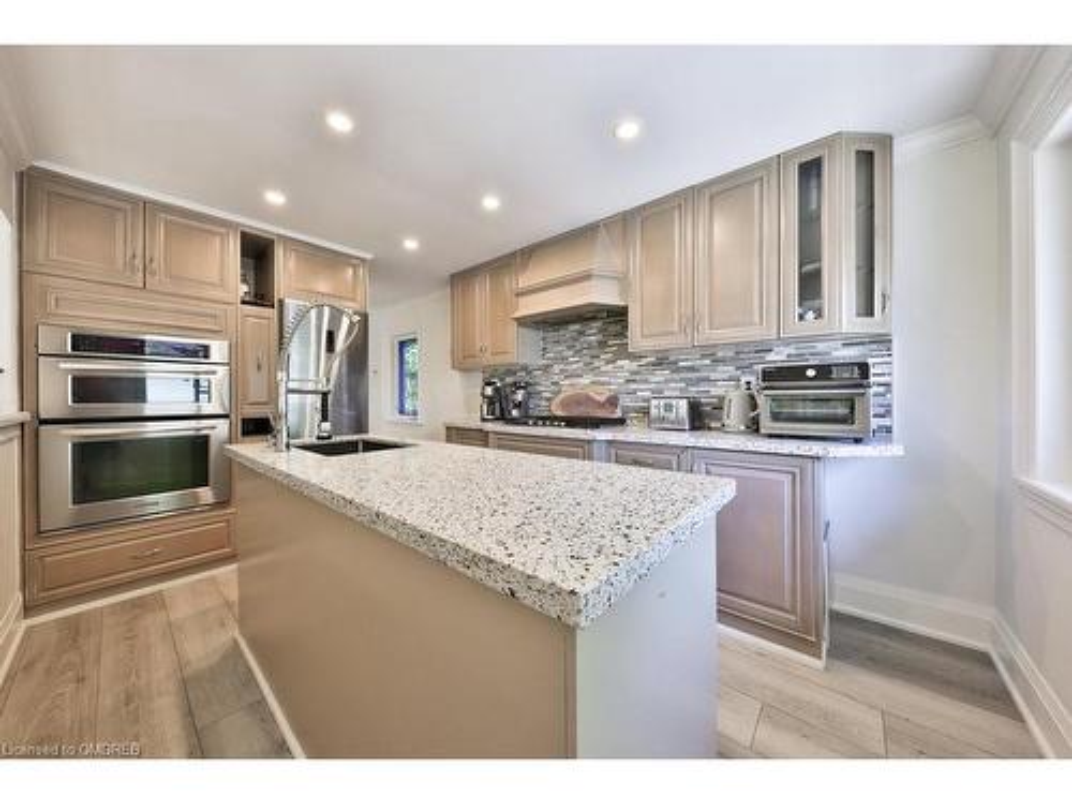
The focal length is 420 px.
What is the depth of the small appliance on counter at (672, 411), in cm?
245.2
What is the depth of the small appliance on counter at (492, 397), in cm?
345.9
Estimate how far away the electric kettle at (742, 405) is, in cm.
221.7
